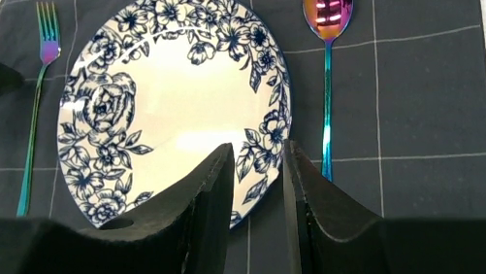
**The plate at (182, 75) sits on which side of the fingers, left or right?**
left

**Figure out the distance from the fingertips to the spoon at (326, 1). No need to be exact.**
approx. 17 centimetres

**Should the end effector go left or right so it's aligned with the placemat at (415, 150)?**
right

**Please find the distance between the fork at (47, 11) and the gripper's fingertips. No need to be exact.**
approx. 34 centimetres

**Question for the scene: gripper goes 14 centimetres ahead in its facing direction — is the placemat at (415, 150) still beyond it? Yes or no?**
no

